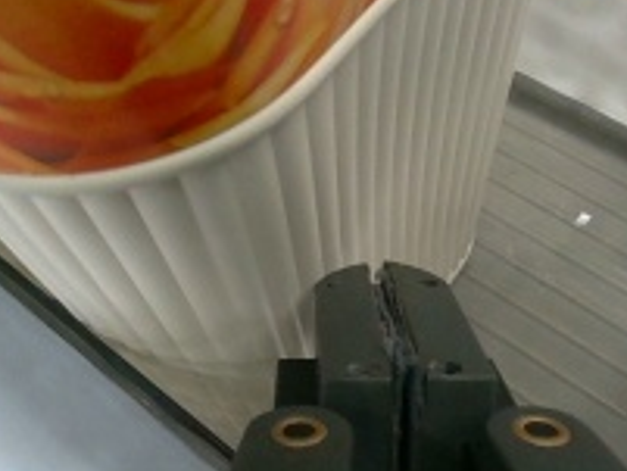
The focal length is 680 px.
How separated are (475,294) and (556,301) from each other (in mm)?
21

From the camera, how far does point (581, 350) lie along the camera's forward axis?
0.557ft

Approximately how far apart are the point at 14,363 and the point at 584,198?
0.536 feet

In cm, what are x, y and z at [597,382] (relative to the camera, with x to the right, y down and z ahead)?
(7.0, 3.6, 16.5)

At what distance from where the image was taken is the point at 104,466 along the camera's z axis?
16.3 centimetres

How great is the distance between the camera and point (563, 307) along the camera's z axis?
176 mm

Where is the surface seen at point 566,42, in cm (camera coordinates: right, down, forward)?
(7.2, -5.5, 19.6)

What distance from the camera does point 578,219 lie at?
0.189 m

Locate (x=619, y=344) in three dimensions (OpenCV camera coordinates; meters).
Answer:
(0.078, 0.028, 0.170)

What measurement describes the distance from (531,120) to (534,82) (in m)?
0.014

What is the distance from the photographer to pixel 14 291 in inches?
7.34

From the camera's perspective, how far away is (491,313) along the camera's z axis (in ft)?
0.579

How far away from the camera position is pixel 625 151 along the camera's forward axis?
0.650ft

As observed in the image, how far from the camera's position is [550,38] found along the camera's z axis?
199mm

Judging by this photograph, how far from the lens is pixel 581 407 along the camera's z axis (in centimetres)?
16.3

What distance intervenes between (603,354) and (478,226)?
4.7 centimetres
